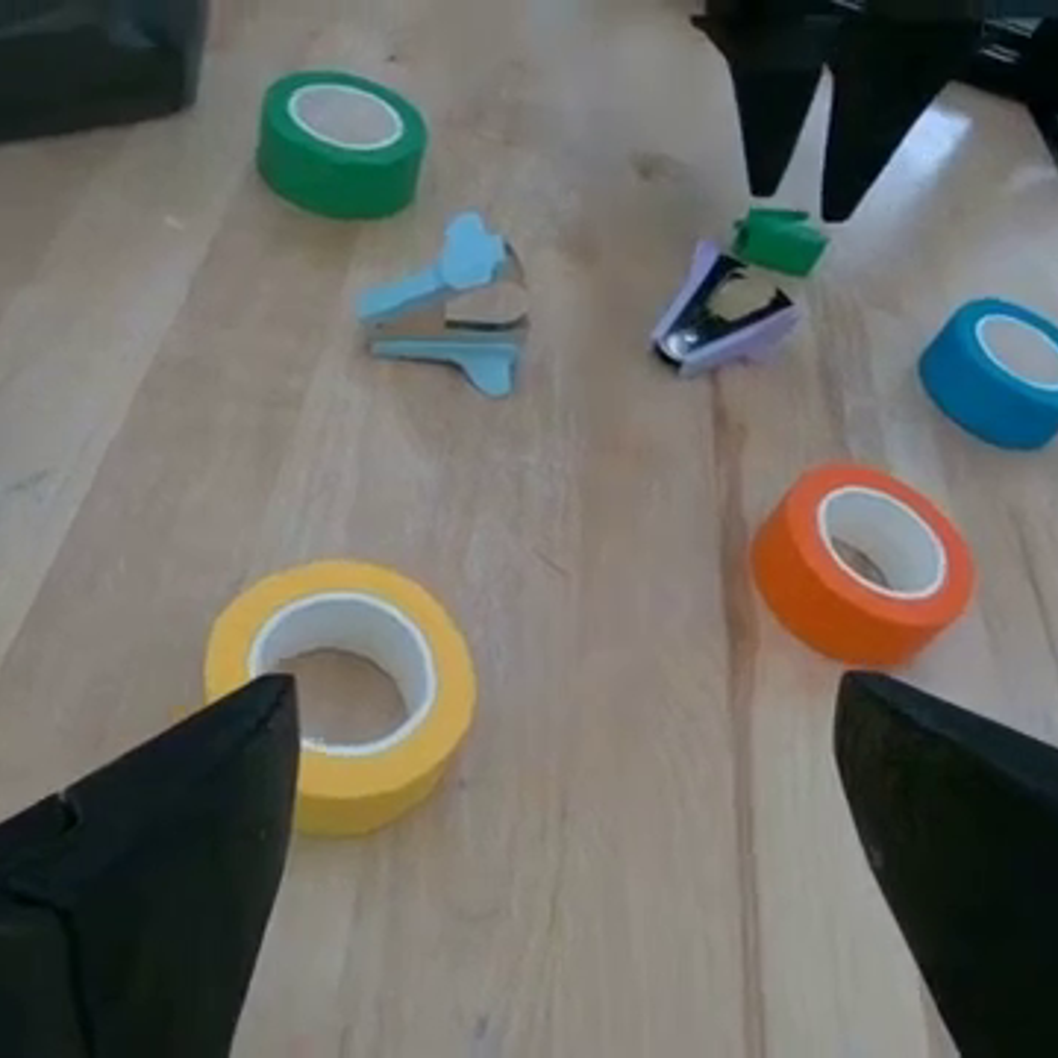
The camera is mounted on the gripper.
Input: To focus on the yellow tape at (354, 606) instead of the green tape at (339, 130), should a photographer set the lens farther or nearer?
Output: nearer
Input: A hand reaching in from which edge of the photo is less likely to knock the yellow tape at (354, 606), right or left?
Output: right
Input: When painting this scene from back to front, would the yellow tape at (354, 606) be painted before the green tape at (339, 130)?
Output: no
